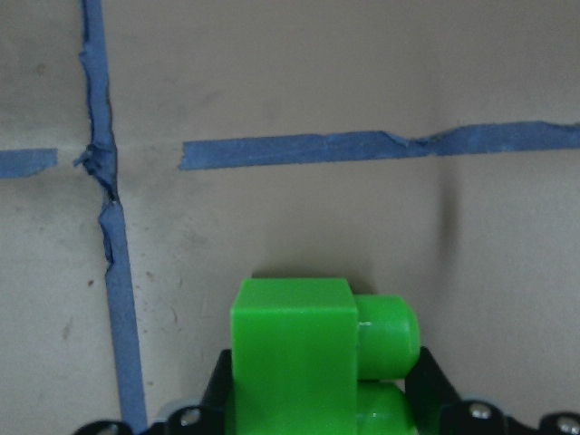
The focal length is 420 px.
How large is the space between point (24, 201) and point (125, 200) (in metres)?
0.04

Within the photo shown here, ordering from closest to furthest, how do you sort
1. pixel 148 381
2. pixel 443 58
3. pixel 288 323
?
pixel 288 323 → pixel 443 58 → pixel 148 381

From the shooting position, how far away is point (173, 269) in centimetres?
15.9

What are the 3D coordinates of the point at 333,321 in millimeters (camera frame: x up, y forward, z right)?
(-30, 122, 12)

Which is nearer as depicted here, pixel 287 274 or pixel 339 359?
pixel 339 359

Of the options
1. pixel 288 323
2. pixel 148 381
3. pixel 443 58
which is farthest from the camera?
pixel 148 381

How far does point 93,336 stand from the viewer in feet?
0.54

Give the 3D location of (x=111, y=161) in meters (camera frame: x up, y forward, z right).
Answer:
(0.020, 0.154, -0.066)

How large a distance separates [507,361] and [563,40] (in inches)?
4.58

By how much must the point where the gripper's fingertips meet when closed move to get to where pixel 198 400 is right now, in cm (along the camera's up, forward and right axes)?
(-1.5, 0.7, -4.9)

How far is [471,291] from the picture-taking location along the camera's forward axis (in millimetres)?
156

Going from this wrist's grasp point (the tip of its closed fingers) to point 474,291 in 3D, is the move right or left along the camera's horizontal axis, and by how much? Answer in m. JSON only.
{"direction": "right", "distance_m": 0.056}

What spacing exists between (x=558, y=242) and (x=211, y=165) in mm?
128

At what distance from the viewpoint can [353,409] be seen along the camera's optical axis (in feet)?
0.42

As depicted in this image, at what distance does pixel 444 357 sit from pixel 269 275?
0.07 meters

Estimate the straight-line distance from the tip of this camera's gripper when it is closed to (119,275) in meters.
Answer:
0.09

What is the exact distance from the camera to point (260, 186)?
0.502 ft

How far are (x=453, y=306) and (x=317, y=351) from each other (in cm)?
6.3

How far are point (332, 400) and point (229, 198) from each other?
0.249 ft

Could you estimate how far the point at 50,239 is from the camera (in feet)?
0.52

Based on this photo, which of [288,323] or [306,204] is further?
[306,204]

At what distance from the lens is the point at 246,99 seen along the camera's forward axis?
0.487 feet

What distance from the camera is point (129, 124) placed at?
0.498 feet

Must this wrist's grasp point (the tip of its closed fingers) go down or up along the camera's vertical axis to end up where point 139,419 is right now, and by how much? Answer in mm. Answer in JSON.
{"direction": "down", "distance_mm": 24}

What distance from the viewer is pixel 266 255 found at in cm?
15.7

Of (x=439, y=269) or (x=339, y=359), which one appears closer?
(x=339, y=359)

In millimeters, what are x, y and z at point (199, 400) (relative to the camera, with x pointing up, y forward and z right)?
(-72, 167, -36)
